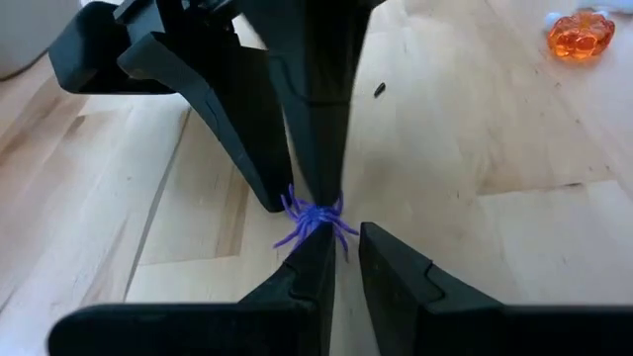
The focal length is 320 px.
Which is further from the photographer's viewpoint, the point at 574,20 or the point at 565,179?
the point at 574,20

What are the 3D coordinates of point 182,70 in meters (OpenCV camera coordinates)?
(-0.048, -0.039, 0.113)

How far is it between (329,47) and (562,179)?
90 millimetres

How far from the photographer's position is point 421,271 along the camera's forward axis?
0.071 meters

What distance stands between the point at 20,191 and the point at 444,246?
0.214 metres

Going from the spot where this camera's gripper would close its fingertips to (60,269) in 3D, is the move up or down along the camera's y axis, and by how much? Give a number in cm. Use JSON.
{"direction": "down", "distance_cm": 1.8}

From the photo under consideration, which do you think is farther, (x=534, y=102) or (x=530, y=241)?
(x=534, y=102)

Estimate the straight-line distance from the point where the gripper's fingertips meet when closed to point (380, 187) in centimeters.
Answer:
2.5

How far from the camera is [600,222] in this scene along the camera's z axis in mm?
98

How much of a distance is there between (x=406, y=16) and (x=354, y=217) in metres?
0.142

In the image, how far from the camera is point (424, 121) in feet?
0.455

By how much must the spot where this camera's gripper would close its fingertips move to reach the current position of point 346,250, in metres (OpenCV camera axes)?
(-0.001, 0.005, 0.001)

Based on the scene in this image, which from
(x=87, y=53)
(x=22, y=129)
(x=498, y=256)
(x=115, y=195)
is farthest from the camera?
(x=22, y=129)

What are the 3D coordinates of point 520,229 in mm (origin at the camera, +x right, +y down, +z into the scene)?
(64, 16, 102)

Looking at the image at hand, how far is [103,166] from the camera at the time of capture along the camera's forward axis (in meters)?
0.169

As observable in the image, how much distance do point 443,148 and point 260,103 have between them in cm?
7.6

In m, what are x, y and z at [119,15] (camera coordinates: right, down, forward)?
(-0.076, -0.063, 0.120)

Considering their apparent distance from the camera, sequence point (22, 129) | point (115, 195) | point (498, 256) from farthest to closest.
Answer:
point (22, 129)
point (115, 195)
point (498, 256)

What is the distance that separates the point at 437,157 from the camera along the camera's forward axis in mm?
126

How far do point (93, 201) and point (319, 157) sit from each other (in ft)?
0.401

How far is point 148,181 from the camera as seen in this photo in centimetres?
15.4

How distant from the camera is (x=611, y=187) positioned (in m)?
0.103

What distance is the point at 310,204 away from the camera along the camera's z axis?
0.126 m

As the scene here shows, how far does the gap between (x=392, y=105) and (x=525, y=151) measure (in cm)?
5.8

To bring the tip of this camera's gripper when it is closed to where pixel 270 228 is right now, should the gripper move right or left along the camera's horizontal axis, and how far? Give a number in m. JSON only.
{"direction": "left", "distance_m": 0.029}

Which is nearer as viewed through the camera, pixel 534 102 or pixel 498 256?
pixel 498 256

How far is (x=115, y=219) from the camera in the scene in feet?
0.471
